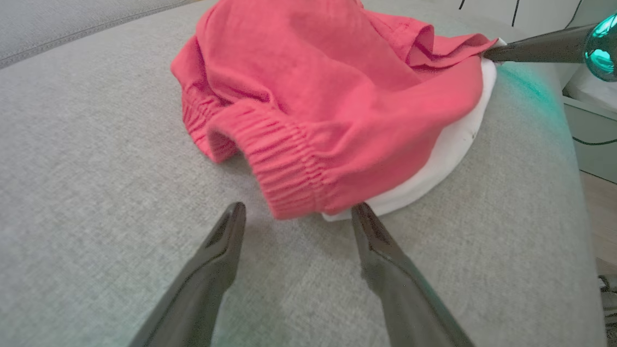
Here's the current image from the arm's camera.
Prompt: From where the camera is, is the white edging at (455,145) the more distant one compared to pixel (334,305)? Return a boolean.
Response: true

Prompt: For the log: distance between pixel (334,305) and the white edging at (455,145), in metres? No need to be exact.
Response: roughly 0.11m

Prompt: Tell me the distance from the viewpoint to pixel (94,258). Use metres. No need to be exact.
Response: I'd estimate 0.09m.

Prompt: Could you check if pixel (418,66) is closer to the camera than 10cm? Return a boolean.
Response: false

